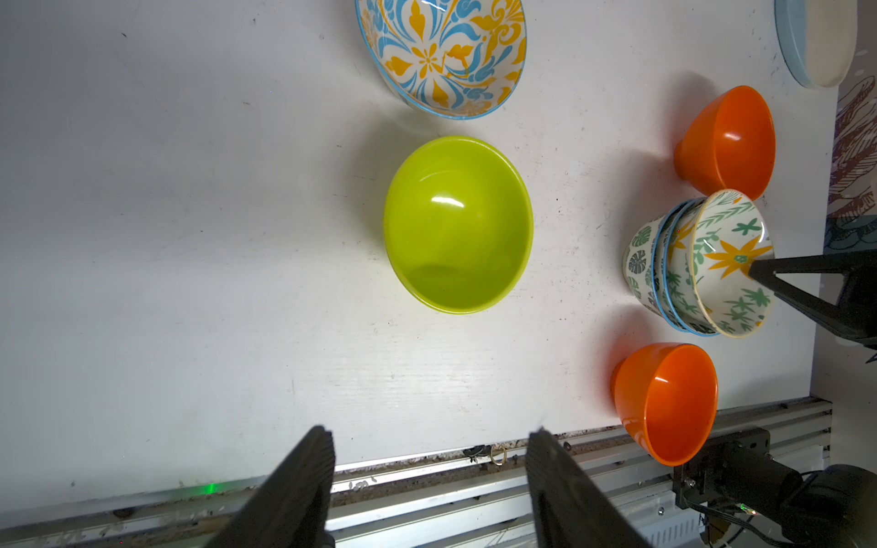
> left or right of the gripper, the lime green bowl at column 458, row 212?
right
> Does the top floral bowl at column 449, row 48 appear on the right-hand side relative to the gripper?
yep
> How far ahead, along the approach direction, is the lime green bowl at column 458, row 212 from the gripper fingers? Roughly is fine. Write numbers in words.
eighteen centimetres
> To aim straight at the top floral bowl at column 449, row 48, how far up or down in the end effector's frame should the gripper travel? Roughly is fine. Write numbers in words.
thirteen centimetres up
> What is the remaining forward travel for the fingers to reach the top floral bowl at column 449, row 48? Roughly is fine. Write numbers in words.
twenty-four centimetres
